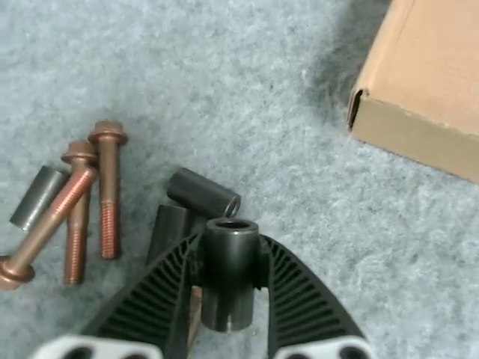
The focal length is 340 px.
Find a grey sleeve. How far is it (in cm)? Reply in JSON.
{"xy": [37, 197], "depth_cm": 17.2}
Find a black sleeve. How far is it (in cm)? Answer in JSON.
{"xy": [228, 277], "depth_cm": 11.4}
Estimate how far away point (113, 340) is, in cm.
7.5
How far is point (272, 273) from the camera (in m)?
0.104
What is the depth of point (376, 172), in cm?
16.5
